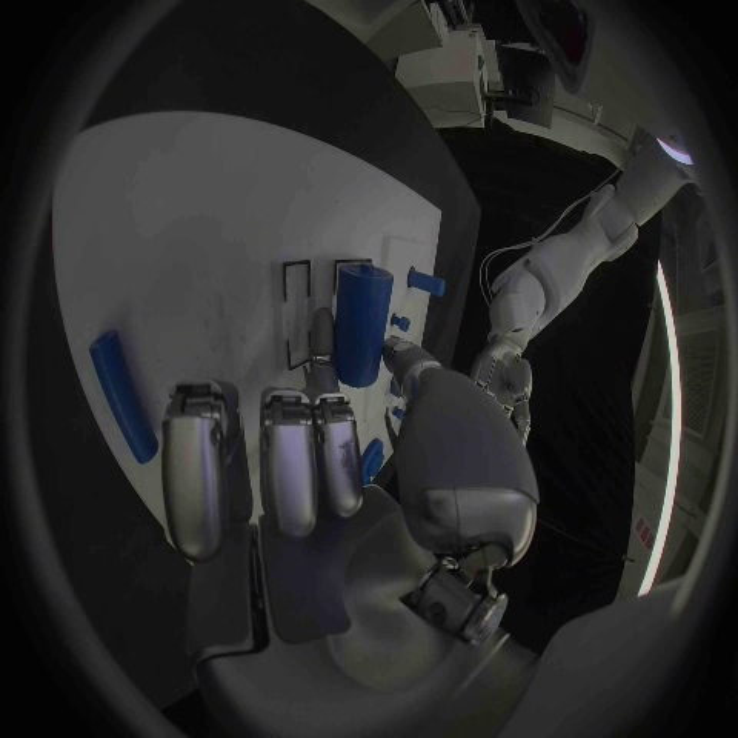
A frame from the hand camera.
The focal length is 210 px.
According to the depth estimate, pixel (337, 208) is 138 millimetres from the camera.
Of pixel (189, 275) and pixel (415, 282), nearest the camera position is pixel (189, 275).
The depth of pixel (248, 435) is 133 millimetres.
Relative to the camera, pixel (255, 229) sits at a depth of 99 millimetres.
